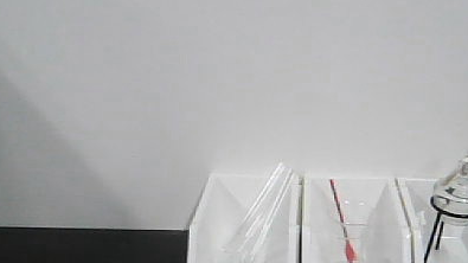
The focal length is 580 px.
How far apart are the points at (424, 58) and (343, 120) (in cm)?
16.0
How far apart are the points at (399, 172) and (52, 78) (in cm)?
59.4
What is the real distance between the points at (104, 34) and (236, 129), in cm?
25.3
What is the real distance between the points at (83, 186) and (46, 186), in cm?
6.7
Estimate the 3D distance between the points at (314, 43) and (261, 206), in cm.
28.7
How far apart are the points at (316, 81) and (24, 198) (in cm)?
56.1
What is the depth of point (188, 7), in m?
0.891
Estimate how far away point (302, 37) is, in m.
0.903
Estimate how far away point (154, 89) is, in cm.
93.9
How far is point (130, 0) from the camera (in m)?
0.892
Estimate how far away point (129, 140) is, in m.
0.979
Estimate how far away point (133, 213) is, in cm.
103.5
